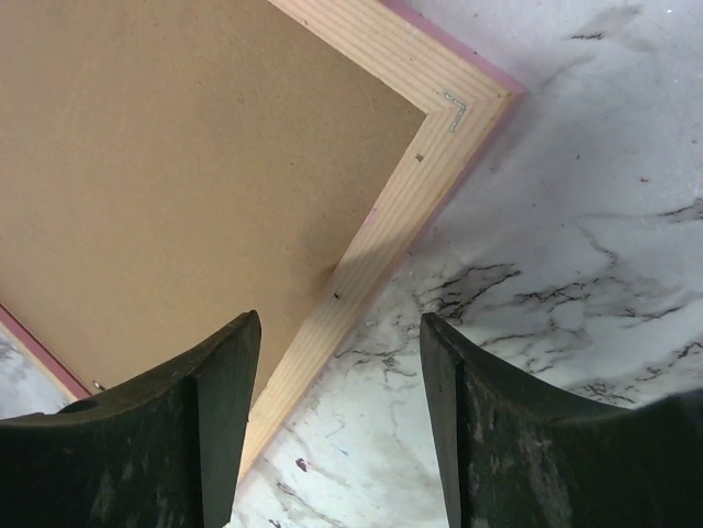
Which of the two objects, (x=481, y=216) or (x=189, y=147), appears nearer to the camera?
(x=481, y=216)

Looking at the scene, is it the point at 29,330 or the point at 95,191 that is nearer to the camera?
the point at 95,191

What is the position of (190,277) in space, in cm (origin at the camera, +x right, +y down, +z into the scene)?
(-7.7, 0.5, 20.1)

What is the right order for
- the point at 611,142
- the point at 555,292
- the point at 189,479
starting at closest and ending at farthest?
the point at 189,479
the point at 611,142
the point at 555,292

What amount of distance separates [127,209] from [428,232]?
0.147 meters

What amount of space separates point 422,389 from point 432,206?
0.080m

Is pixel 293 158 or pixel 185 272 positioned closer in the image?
pixel 293 158

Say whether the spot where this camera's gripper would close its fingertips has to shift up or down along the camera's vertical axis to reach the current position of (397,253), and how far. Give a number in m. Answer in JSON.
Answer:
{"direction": "up", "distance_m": 0.024}

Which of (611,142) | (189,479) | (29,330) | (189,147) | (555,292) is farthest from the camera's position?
(29,330)

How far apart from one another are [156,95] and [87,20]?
0.135 feet

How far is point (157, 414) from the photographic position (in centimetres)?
7.4

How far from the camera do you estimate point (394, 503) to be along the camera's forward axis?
0.695 feet

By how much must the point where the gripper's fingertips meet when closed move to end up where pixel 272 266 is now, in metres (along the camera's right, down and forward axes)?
(-0.027, -0.020, 0.023)

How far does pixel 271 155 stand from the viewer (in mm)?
151

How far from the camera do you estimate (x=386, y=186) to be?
0.134 meters

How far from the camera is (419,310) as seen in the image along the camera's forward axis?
0.159 m

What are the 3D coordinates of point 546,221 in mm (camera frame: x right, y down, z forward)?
(56, -13, 124)

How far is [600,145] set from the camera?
11.0 centimetres

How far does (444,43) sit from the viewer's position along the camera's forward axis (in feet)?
0.371

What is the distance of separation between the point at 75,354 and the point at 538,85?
1.094 feet

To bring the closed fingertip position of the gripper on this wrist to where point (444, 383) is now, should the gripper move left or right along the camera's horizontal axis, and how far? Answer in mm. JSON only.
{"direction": "right", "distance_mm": 28}

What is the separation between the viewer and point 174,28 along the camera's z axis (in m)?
0.148

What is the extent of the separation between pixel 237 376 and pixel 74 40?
158 mm

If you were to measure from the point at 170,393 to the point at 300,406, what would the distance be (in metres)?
0.142

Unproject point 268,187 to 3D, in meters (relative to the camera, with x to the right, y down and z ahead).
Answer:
(-0.032, -0.029, 0.158)

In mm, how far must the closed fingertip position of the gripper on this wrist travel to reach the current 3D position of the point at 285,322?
41

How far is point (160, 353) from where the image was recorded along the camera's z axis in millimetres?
244
